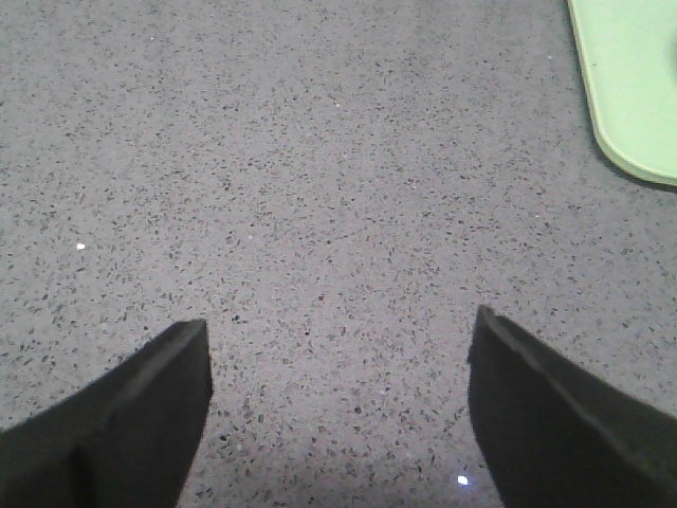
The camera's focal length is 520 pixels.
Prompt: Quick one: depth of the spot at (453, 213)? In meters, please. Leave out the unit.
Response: 0.286

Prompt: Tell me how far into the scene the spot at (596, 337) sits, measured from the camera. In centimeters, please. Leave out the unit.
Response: 24.9

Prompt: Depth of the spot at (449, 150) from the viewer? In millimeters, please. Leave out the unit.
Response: 315

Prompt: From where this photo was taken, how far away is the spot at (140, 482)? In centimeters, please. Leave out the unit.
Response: 8.1

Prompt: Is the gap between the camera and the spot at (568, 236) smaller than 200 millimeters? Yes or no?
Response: No.

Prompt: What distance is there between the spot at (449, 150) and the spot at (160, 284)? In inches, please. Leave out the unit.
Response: 7.2

